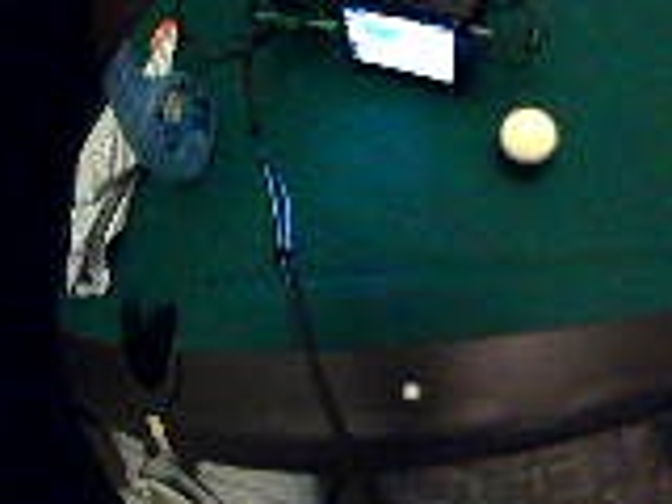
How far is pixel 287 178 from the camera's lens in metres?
0.347

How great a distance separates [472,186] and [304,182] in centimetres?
16.7

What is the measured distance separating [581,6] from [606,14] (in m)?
0.036

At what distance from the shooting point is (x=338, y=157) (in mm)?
329

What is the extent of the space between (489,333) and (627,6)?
46.0cm

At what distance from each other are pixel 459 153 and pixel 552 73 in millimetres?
142

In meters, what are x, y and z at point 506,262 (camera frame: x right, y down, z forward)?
(0.146, 0.010, 0.256)

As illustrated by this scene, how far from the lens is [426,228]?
288 mm

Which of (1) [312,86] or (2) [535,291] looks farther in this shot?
(1) [312,86]

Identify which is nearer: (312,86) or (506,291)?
(506,291)

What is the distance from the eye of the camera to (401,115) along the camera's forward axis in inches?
12.24

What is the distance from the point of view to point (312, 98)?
0.350 m

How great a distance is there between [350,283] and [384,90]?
0.198m

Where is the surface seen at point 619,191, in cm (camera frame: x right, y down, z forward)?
(25.8, -6.2, 21.5)

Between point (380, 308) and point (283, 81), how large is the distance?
0.275 m

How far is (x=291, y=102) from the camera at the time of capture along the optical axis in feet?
1.177

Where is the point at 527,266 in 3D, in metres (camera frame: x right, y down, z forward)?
(0.164, 0.014, 0.249)

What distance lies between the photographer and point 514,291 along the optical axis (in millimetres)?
250

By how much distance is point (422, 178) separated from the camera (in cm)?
29.4

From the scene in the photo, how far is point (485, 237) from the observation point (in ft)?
0.874
